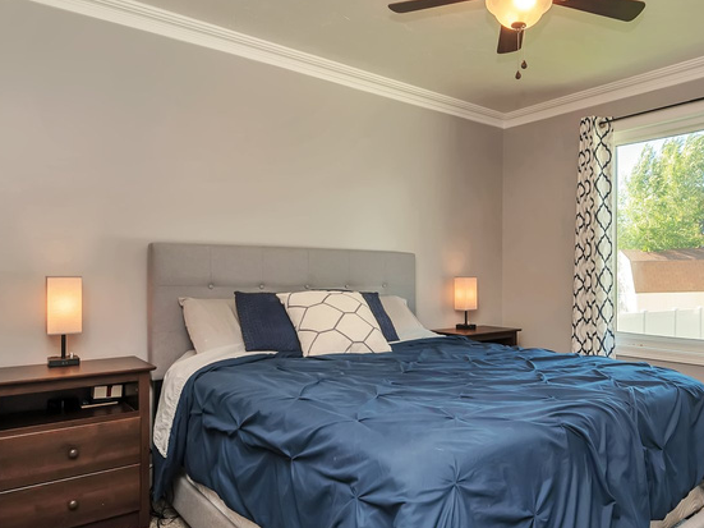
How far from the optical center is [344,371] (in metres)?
2.62

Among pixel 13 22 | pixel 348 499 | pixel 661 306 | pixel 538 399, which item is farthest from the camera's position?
pixel 661 306

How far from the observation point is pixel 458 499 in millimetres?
1317

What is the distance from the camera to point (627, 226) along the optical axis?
415 centimetres

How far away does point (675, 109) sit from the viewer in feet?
12.2

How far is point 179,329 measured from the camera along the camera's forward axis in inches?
134

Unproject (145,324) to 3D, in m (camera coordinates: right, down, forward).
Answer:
(-1.10, 0.34, 3.43)

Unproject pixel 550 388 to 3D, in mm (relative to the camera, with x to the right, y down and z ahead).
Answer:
(767, 479, 2089)

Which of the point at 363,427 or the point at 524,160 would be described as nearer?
the point at 363,427

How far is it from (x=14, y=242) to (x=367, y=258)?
1.99 meters

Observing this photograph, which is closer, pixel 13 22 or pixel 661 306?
pixel 13 22

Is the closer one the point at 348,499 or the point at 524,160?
the point at 348,499

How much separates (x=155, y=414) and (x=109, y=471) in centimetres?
50

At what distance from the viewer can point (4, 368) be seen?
3041 mm

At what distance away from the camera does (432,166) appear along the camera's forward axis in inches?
182

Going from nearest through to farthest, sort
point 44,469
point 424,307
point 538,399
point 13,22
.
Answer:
1. point 538,399
2. point 44,469
3. point 13,22
4. point 424,307

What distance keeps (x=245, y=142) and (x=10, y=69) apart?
1158 mm

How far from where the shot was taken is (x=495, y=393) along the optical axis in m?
2.07

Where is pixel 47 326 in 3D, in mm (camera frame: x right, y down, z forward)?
(-1360, 299, 2969)

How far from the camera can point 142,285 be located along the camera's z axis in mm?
3441

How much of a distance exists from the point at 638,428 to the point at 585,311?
95.0 inches

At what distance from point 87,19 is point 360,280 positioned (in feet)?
6.92

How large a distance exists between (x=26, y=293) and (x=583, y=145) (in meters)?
3.65
